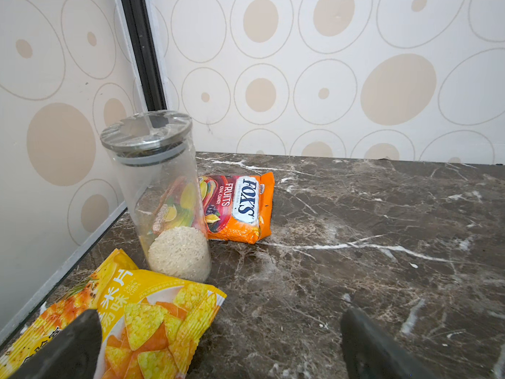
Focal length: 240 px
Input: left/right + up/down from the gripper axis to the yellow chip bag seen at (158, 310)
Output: Left by 4.9 cm, down by 7.8 cm
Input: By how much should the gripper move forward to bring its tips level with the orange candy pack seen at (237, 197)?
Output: Roughly 21.0 cm
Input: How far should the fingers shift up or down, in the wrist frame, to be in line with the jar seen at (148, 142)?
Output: Up by 3.8 cm
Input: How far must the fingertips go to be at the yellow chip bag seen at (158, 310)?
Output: Roughly 11.2 cm
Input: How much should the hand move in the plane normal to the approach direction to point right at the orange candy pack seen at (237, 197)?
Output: Right by 2.1 cm, down by 6.7 cm
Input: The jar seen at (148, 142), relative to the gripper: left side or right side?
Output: Left
